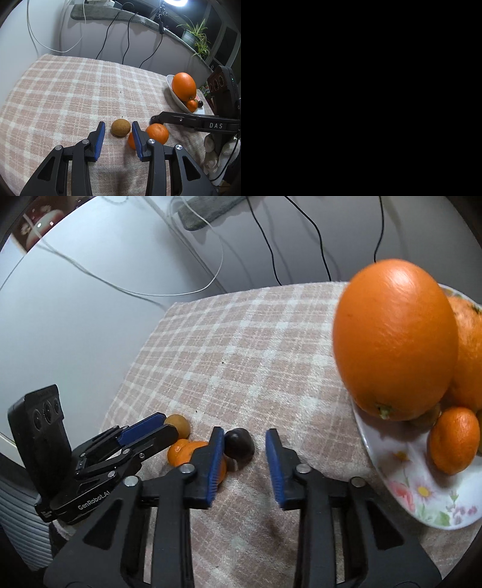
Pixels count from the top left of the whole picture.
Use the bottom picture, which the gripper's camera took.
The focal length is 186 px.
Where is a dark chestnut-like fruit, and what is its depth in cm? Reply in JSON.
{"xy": [238, 442], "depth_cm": 12.3}
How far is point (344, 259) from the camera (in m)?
0.271
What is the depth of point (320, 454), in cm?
10.9
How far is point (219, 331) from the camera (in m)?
0.230
